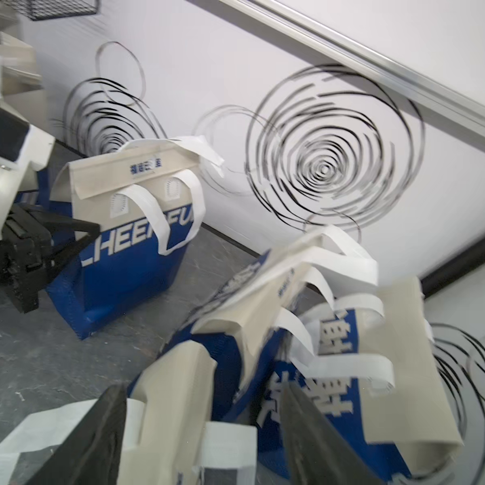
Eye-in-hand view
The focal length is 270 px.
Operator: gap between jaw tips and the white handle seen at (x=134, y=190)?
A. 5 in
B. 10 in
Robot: B
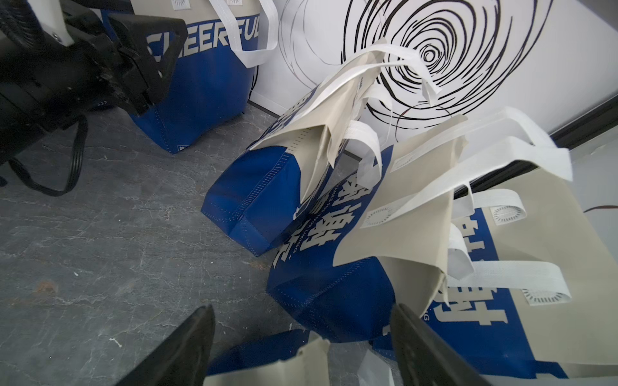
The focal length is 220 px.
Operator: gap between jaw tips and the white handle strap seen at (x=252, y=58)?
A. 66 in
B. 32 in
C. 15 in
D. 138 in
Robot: C
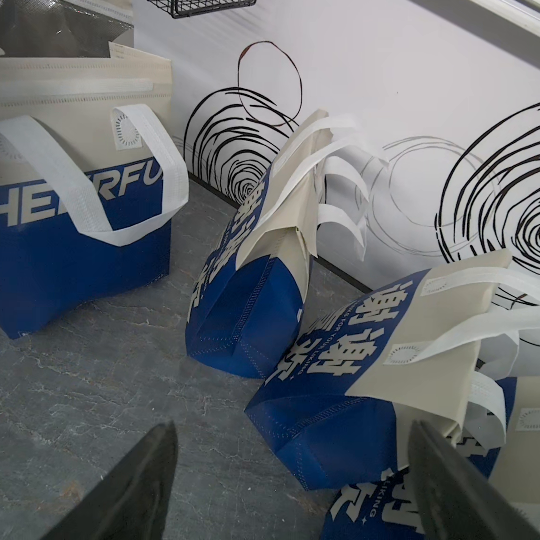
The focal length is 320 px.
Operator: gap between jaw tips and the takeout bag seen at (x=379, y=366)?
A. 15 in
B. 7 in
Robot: B
